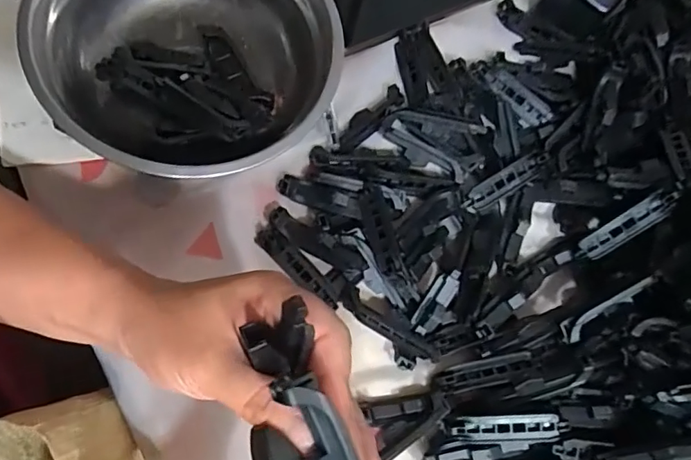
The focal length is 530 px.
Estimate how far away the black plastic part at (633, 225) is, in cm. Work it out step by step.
Endpoints: (576, 258), (678, 193)
Actual size: about 8.7 cm
Apparent size = sqrt((678 - 576)^2 + (258 - 193)^2) = 121 px
Depth = focal length * actual size / apparent size = 530 * 8.7 / 121 = 38.1 cm
